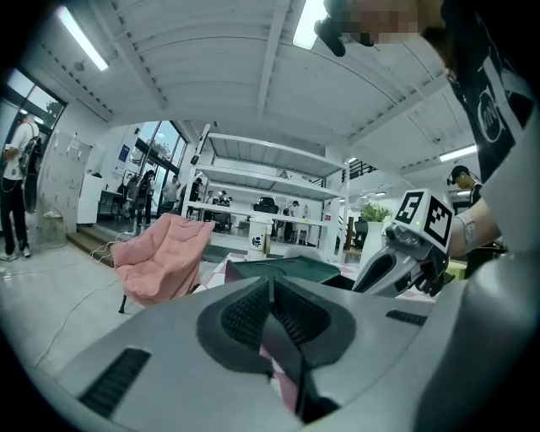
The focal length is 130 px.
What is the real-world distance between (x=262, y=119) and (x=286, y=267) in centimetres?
254.5

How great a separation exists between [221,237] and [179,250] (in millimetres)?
627

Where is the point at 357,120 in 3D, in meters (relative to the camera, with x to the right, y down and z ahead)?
(1.560, -1.718, 1.710)

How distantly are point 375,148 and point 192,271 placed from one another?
12.692 ft

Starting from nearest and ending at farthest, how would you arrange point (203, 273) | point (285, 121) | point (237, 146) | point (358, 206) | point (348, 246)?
point (358, 206) < point (203, 273) < point (237, 146) < point (285, 121) < point (348, 246)

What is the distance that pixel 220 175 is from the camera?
149.9 cm

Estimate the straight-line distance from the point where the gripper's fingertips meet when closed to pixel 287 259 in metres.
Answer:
0.270

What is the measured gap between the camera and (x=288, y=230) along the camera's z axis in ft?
16.465

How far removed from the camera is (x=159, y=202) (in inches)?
187.76

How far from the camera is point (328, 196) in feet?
5.753

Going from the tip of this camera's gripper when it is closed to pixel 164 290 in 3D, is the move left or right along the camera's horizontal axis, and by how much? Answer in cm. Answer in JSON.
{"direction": "left", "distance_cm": 68.0}

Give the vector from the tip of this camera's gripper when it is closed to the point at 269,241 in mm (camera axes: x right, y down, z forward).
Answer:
(-11, 39, 335)

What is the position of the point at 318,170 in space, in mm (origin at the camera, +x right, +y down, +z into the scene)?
(790, -738, 1965)

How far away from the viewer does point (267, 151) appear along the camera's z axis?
162.0 cm

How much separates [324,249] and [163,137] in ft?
23.474

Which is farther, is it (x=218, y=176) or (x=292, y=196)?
(x=292, y=196)

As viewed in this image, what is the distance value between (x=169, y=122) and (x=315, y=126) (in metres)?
6.364

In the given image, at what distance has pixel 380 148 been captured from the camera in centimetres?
216.5

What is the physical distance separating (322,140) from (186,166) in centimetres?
725.6

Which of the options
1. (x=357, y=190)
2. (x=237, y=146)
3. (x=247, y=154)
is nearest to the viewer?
(x=237, y=146)

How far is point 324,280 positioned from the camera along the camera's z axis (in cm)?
24.5

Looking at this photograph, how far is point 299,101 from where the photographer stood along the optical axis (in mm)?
1665

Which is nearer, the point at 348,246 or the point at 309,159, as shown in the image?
the point at 309,159

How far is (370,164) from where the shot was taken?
248.0cm

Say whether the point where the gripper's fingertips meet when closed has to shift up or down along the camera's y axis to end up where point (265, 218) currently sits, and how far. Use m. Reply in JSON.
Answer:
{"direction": "up", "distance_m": 0.042}

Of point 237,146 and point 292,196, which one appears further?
point 292,196

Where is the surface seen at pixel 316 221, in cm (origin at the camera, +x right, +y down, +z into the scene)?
(57.5, 7.3, 152.8)
